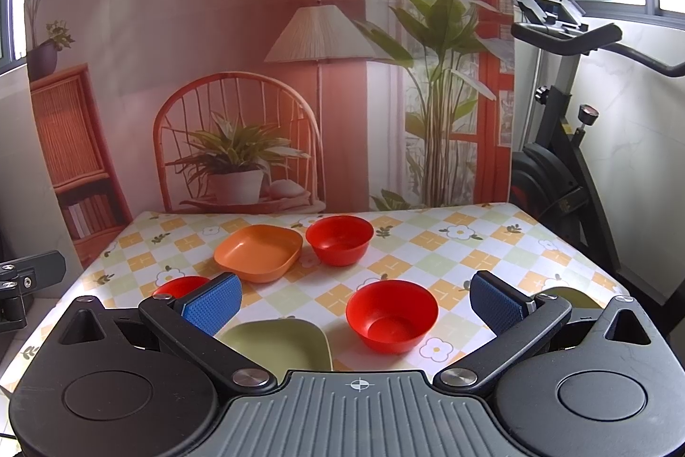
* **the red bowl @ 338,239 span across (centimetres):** 11.1
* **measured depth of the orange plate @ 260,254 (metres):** 0.631
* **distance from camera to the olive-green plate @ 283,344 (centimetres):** 43.0
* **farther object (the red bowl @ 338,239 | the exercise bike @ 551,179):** exercise bike
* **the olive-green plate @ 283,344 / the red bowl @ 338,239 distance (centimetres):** 26.0
